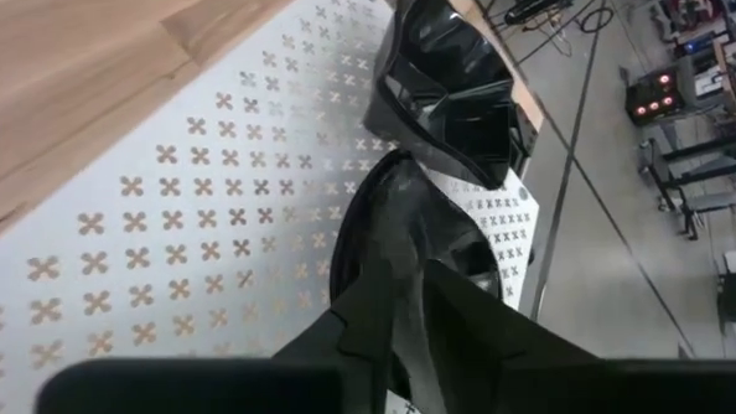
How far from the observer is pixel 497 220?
0.858 feet

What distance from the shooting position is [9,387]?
9.8 centimetres

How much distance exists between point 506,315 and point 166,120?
12.5cm

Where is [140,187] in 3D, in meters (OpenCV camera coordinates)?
(-0.073, -0.006, 0.128)

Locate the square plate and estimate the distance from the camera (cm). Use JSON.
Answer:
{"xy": [450, 94], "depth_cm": 24.1}

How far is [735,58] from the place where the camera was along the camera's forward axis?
4.361 m

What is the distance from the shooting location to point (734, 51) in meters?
4.383

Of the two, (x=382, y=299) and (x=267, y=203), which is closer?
(x=382, y=299)

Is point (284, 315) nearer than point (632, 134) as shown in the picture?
Yes

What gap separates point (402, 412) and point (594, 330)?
2968 mm

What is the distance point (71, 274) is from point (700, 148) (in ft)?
18.056

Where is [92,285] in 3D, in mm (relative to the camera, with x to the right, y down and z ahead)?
(-78, 22, 113)

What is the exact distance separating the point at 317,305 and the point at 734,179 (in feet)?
17.754

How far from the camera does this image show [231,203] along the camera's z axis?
0.481ft

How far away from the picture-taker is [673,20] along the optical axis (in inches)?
190.69

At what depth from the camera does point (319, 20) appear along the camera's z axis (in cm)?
19.8

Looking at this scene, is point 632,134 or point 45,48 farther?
point 632,134

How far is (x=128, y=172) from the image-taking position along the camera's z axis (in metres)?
0.126
